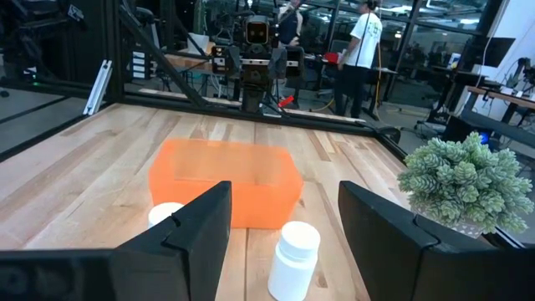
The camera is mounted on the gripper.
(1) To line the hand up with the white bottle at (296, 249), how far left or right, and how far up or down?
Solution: 1.5 cm right, 10.5 cm down
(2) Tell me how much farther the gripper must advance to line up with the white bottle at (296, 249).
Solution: Around 9.1 cm
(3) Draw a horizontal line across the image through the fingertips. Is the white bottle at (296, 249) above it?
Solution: No
